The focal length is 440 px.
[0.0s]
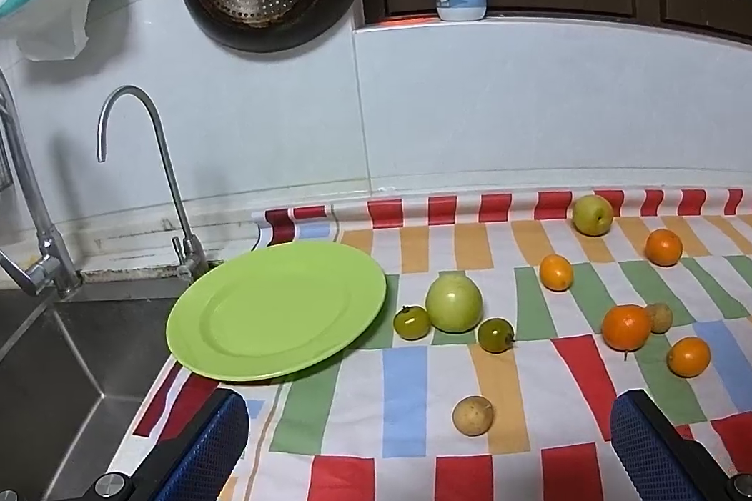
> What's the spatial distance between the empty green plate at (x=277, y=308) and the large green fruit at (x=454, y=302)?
7.0 inches
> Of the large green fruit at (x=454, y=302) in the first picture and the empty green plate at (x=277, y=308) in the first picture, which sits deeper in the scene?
The empty green plate
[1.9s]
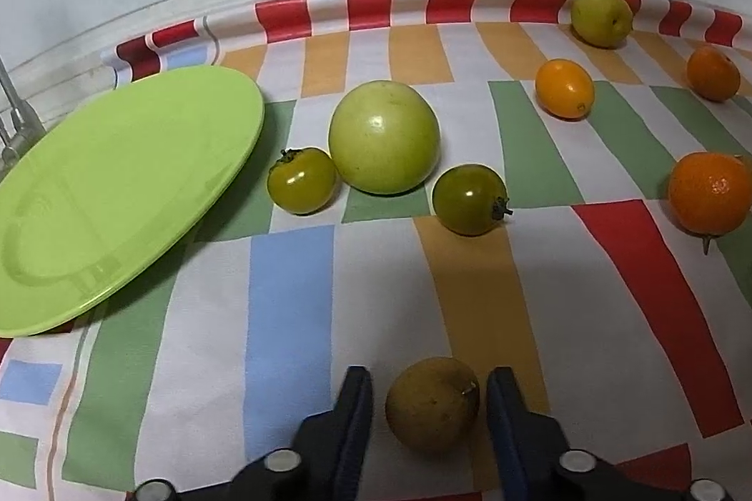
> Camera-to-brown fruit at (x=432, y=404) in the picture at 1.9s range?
4.3 inches
